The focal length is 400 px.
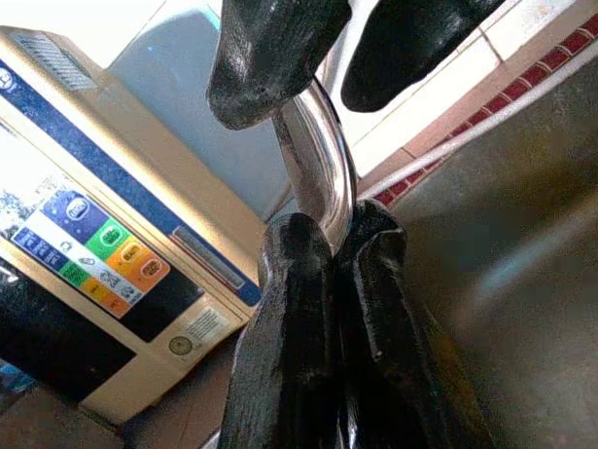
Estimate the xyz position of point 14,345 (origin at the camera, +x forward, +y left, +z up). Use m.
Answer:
(0.327, 0.235, -0.100)

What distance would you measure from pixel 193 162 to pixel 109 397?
22.2cm

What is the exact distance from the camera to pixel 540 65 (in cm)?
33.8

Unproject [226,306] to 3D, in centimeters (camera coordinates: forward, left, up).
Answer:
(31.9, 5.9, -6.6)

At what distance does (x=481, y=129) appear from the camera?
1.099 ft

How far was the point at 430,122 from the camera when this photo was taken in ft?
1.386

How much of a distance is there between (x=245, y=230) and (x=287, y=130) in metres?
0.240

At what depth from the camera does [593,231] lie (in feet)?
1.160

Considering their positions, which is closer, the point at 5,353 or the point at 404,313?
the point at 404,313

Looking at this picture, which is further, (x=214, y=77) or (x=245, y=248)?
(x=245, y=248)

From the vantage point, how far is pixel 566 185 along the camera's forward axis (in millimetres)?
354

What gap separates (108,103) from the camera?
0.305m

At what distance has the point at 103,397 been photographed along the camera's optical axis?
348 mm

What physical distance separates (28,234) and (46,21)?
25.7cm

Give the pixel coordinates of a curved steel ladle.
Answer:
(317, 162)

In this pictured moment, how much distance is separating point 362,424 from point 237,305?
264 mm

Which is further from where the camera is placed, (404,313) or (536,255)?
(536,255)

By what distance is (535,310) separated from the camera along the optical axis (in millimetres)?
347
